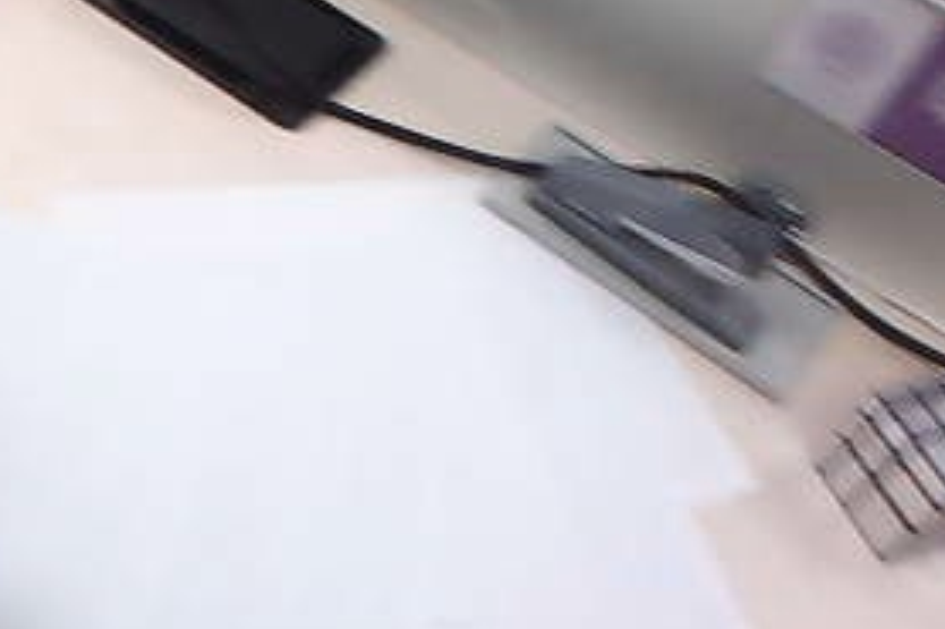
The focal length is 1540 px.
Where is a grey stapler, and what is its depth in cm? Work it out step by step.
Pixel: (678, 253)
Opposite edges: (557, 148), (824, 329)
Size in the image = √((824 − 557)² + (329 − 148)²) = 323 px
Real size ≈ 16.8 cm
Depth = focal length × real size ÷ size in the image = 1540 × 16.8 ÷ 323 = 80.1 cm
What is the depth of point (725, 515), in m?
0.71
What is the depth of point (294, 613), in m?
0.61
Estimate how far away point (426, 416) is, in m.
0.70
